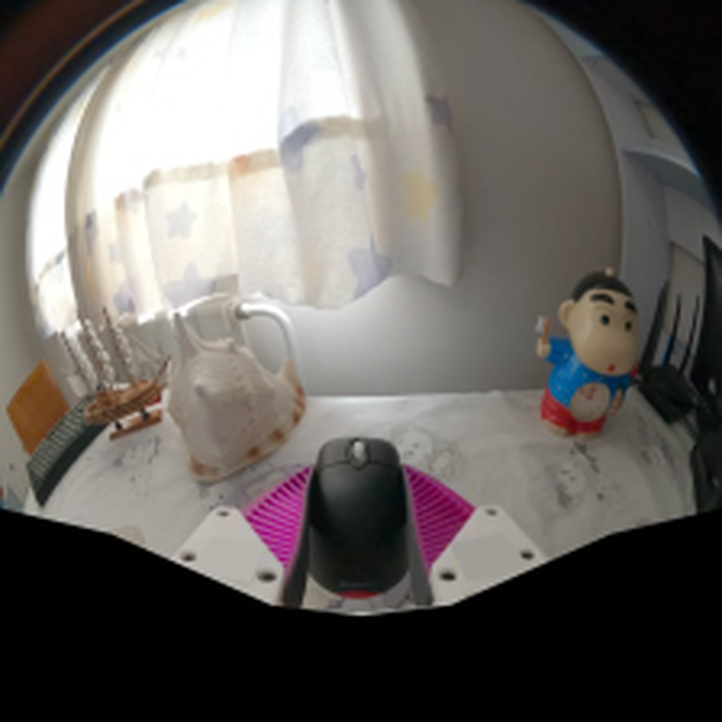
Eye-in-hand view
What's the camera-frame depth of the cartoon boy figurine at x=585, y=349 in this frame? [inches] approx. 9.7 in
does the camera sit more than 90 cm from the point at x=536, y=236 nope
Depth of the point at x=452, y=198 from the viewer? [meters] approx. 0.398 m
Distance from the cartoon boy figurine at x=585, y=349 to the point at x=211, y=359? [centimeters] approx. 43.9 cm
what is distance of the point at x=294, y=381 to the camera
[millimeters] approx. 433 mm
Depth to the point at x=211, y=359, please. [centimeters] approx. 30.3 cm
